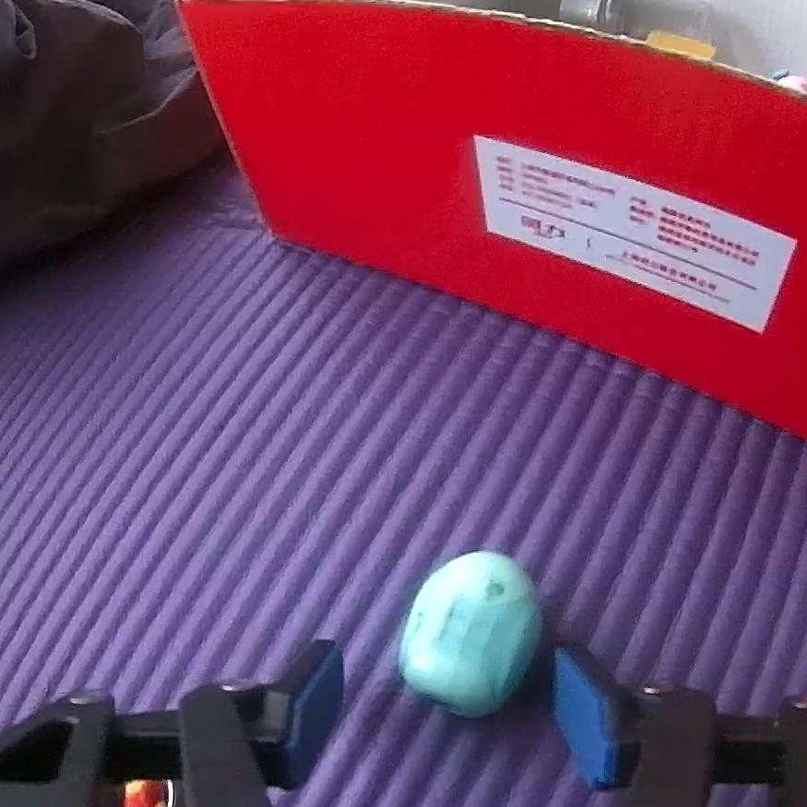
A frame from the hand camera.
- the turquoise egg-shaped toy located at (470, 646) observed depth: 15.1 cm
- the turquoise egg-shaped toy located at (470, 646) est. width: 3.0 cm
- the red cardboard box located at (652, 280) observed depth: 16.5 cm
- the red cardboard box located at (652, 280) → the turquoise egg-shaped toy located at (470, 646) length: 10.1 cm
